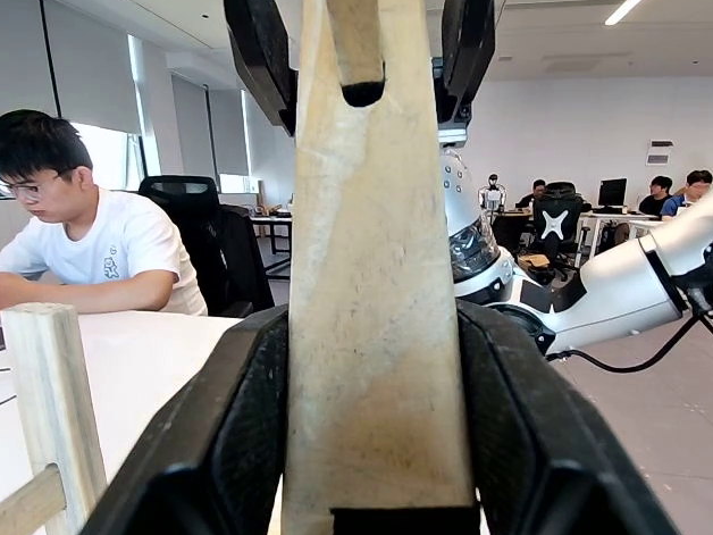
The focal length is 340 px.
How far from the camera would you say the surface at (270, 84) is?
a. 9.9 cm b. 56.4 cm c. 31.6 cm d. 17.7 cm
a
Is the surface at (77, 232) further back in the scene than the surface at (341, 287)?
a. Yes b. No
a
dist the surface at (446, 434) to the leg @ (372, 335)?
a. 0.6 cm b. 1.2 cm c. 2.5 cm
c
Estimate the distance between the camera and the leg @ (372, 335).
a. 1.0 cm b. 1.9 cm c. 7.3 cm d. 3.7 cm
c
the depth at the surface at (349, 322)?
a. 4.7 cm b. 1.9 cm c. 3.0 cm d. 7.4 cm
d
dist the surface at (349, 322) to the surface at (77, 232)?
a. 259.5 cm b. 172.2 cm c. 114.3 cm
c
